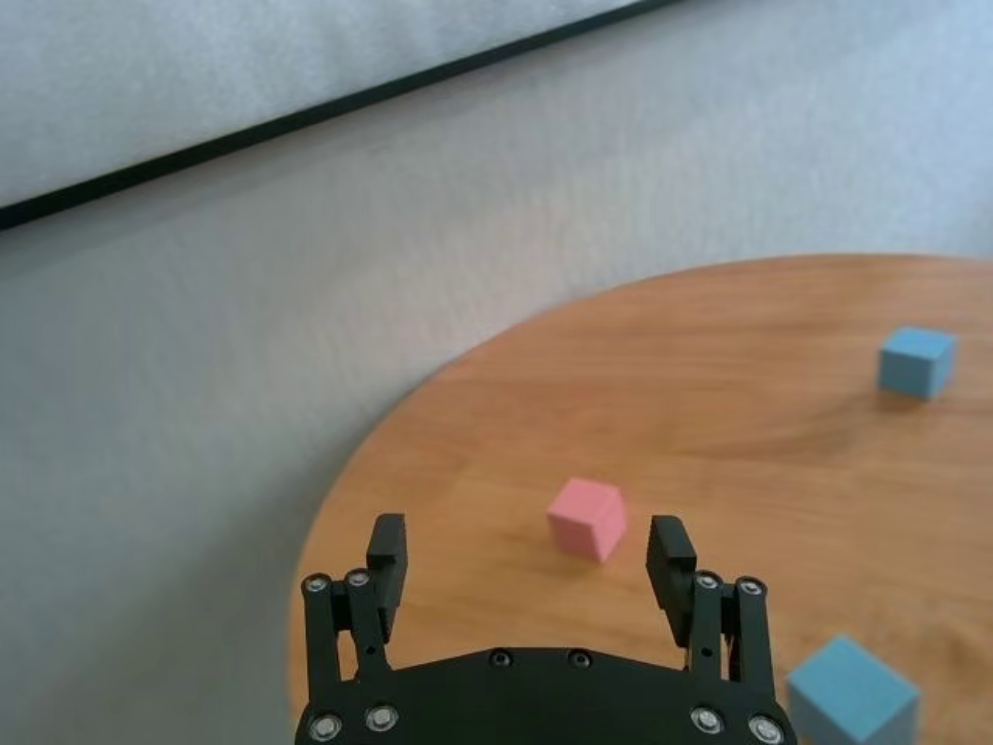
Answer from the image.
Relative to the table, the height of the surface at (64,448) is 0.091 m.
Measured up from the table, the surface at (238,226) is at 0.187 m.
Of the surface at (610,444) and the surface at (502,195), the surface at (502,195) is higher.
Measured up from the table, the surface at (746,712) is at 0.156 m.
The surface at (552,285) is 0.019 m above the table.
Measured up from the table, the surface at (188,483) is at 0.019 m.
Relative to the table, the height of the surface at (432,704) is 0.169 m.
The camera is 0.259 m above the table.
